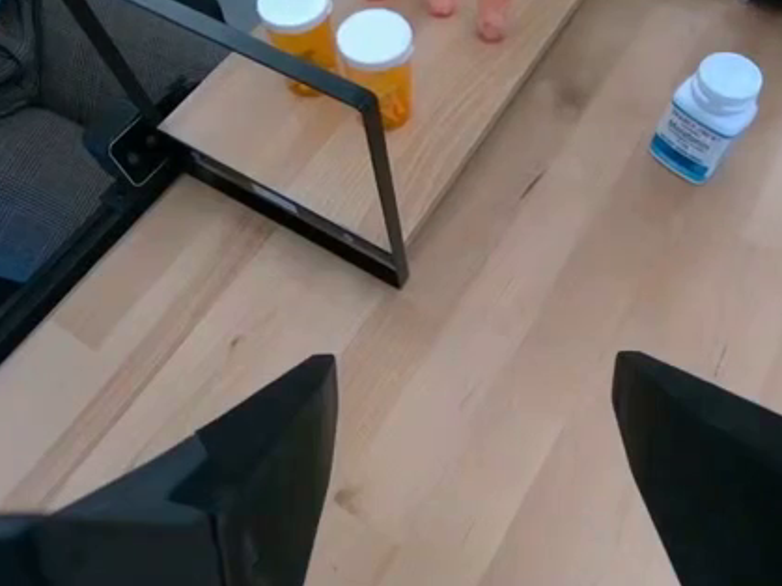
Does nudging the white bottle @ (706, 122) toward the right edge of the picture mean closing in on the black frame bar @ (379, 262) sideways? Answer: no
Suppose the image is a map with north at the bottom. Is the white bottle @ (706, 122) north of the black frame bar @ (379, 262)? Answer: no
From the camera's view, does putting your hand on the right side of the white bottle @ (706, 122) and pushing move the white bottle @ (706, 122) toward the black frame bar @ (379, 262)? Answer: yes
